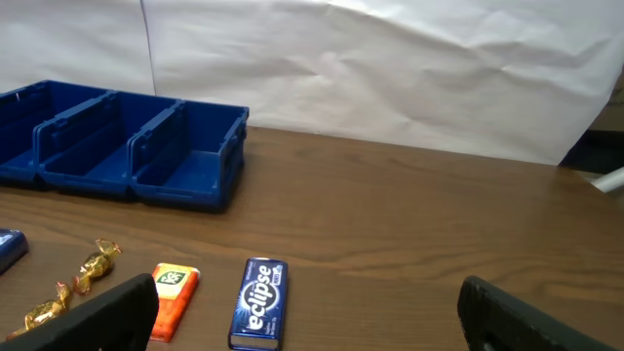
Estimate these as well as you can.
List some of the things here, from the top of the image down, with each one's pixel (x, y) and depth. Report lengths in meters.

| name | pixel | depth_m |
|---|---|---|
| blue plastic bin | [22, 109] | 0.412 |
| blue plastic bin | [85, 146] | 0.399 |
| blue plastic bin | [191, 153] | 0.487 |
| gold wrapped candy | [98, 264] | 0.277 |
| gold wrapped candy | [49, 310] | 0.237 |
| blue eclipse gum pack | [256, 325] | 0.236 |

